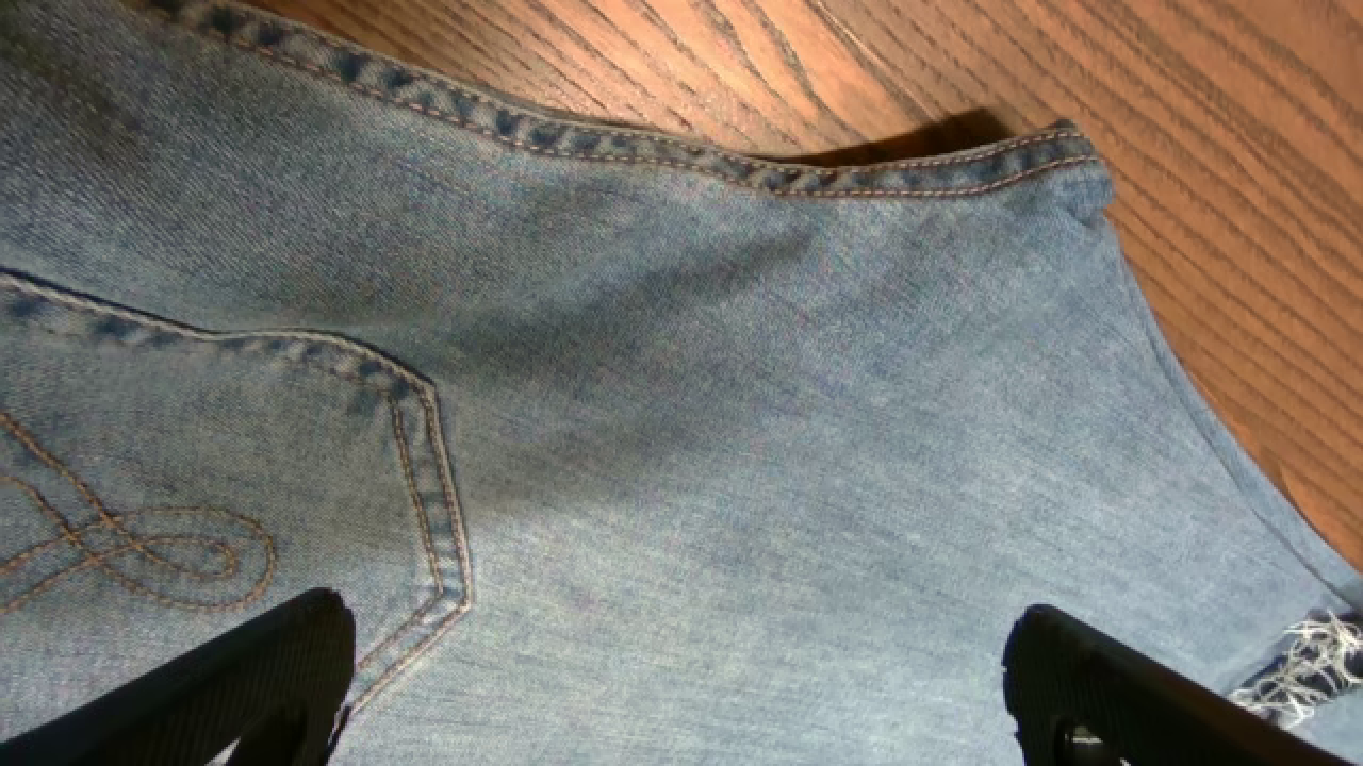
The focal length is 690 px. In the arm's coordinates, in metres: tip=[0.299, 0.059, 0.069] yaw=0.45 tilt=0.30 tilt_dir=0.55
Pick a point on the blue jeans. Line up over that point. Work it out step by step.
Blue jeans: pixel (452, 347)
Where the gripper would land: (581, 392)
Gap right in the picture ≈ -0.027 m
Gap up in the picture ≈ 0.014 m
Picture right, in the arm's axes = (cos(yaw), sin(yaw)) = (cos(0.45), sin(0.45)) = (0.900, 0.435)
Picture up, in the arm's axes = (-sin(yaw), cos(yaw)) = (-0.435, 0.900)
Move = gap right × picture right + gap up × picture up = -0.027 × (0.900, 0.435) + 0.014 × (-0.435, 0.900) = (-0.030, 0.001) m
New position = tip + move = (0.299, 0.059) + (-0.030, 0.001) = (0.269, 0.060) m
Distance to move = √((-0.030)² + 0.001²) = 0.030 m
Already lined up (within 0.02 m)? 0.030 ≥ 0.02, so no
